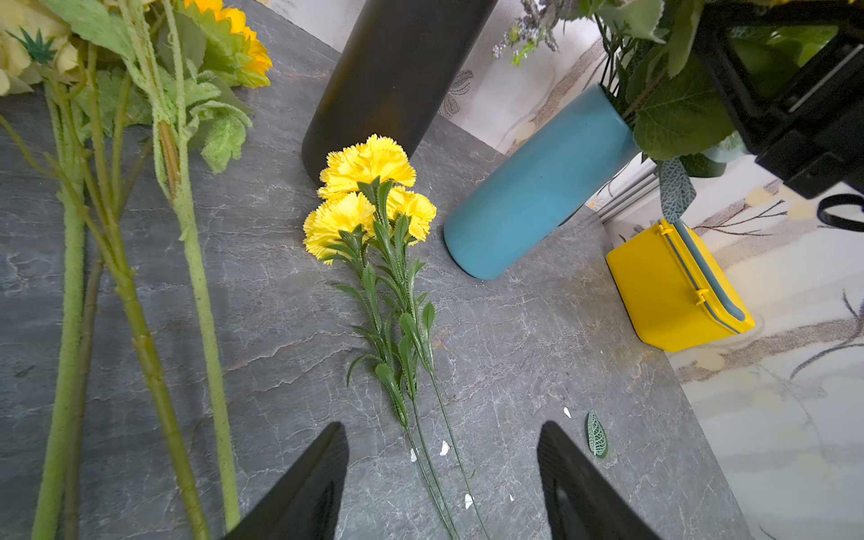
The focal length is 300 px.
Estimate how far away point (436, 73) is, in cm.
22.3
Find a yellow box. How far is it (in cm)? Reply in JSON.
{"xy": [682, 300], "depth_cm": 54.4}
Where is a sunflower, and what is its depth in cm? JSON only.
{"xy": [235, 57], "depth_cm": 25.9}
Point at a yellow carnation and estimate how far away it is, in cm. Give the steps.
Location: (370, 160)
Edge pixels: (321, 171), (407, 158)
Size in the image = sqrt((407 - 321)**2 + (171 - 158)**2) = 87 px
True size ~ 6.6 cm
Depth = focal length * true size / size in the image = 300 * 6.6 / 87 = 22.8 cm
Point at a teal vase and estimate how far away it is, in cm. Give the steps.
Location: (565, 162)
Edge pixels: (511, 156), (568, 217)
Size in the image = sqrt((568 - 511)**2 + (217 - 156)**2) = 83 px
True size ~ 8.0 cm
Depth = focal length * true size / size in the image = 300 * 8.0 / 83 = 28.9 cm
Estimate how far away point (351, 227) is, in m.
0.247
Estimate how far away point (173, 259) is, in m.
0.199
